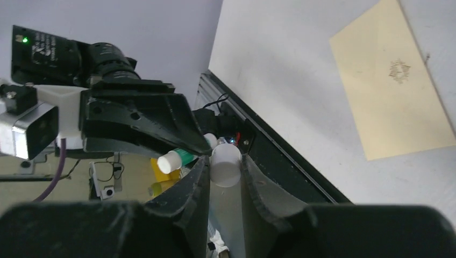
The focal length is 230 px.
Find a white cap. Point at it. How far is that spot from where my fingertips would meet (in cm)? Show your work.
Where the fingertips would meet: at (226, 158), depth ≈ 14.9 cm
White cap: at (168, 161), depth ≈ 22.2 cm
Ahead = object depth − fingertip depth = 22.2 − 14.9 = 7.3 cm
Right of the fingertips ≈ -5.6 cm
Down from the fingertips ≈ 1.1 cm
Straight-line distance = √(ahead² + right² + down²) = √(7.3² + (-5.6)² + 1.1²) = 9.3 cm
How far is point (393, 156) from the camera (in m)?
0.329
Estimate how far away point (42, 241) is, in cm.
2.9
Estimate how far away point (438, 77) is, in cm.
28.3
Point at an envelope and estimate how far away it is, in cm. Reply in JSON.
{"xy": [401, 119], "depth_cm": 31.8}
